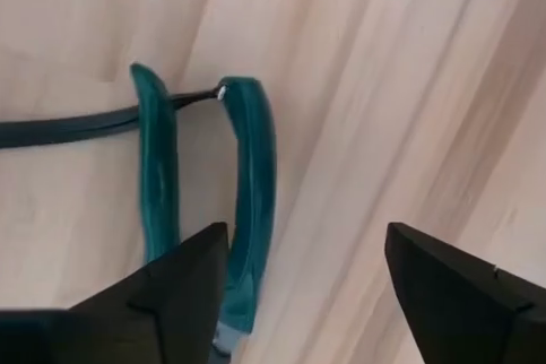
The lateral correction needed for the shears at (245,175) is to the left.
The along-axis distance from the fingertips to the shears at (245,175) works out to 1 inch.
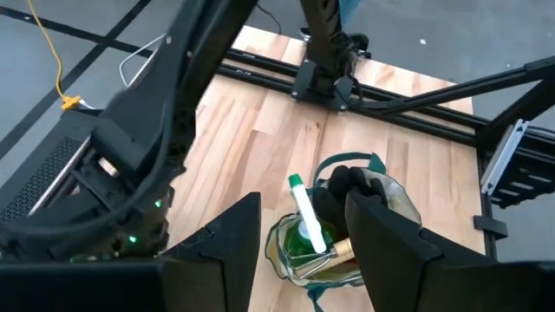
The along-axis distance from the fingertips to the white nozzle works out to 7 inches.
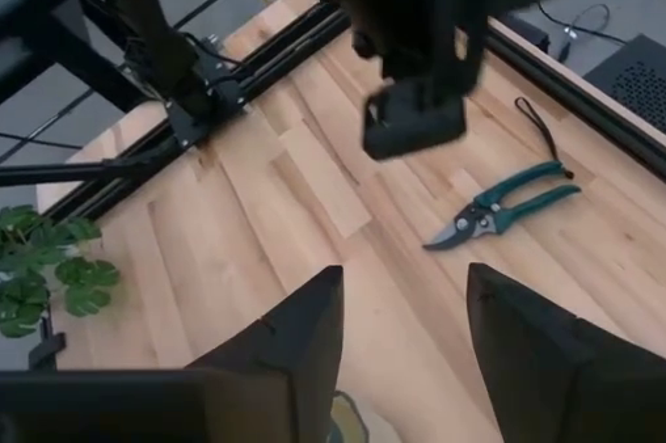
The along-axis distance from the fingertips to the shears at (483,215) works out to 13 inches.
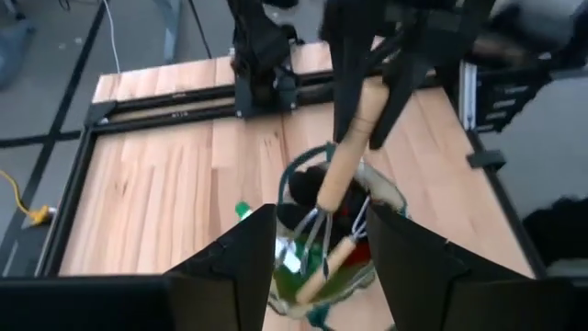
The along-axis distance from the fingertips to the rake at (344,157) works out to 3 inches.
